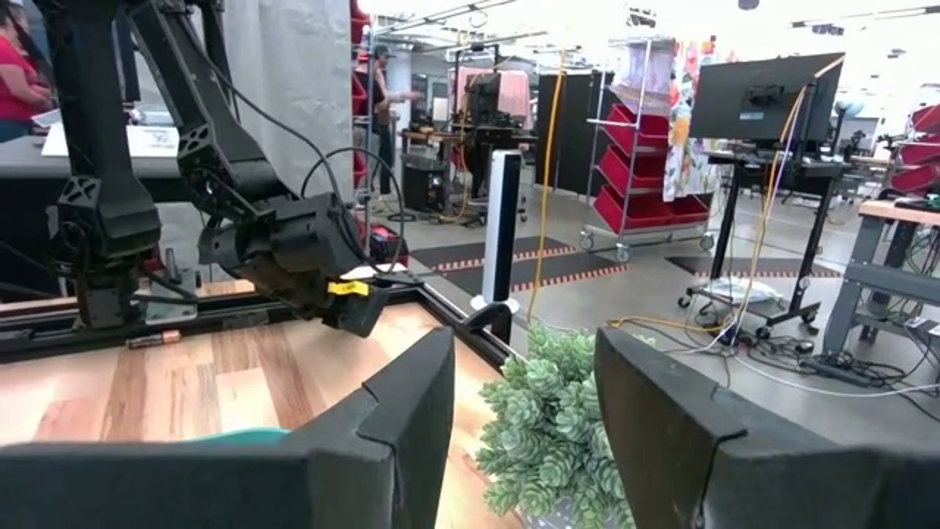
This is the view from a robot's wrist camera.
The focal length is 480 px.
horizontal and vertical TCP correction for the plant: Right 2.7 centimetres; down 13.3 centimetres
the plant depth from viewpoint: 26.0 centimetres
